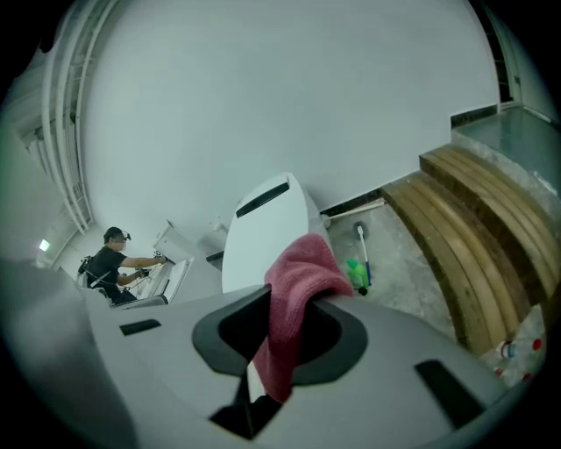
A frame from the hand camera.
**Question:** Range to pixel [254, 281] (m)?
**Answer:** About 0.373 meters.

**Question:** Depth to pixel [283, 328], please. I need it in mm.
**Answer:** Roughly 77 millimeters.

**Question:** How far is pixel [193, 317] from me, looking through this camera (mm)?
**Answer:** Its depth is about 46 millimeters.

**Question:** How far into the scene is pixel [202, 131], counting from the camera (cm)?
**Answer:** Roughly 63.4 centimeters.

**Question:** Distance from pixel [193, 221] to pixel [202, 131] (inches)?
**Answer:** I'd say 33.0 inches.

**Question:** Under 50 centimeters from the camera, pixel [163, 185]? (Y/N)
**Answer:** N.

